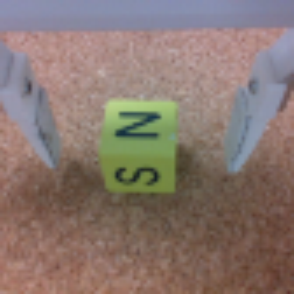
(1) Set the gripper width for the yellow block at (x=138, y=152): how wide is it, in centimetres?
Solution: 3.3 centimetres
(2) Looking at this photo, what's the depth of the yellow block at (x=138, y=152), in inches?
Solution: 6.4 inches
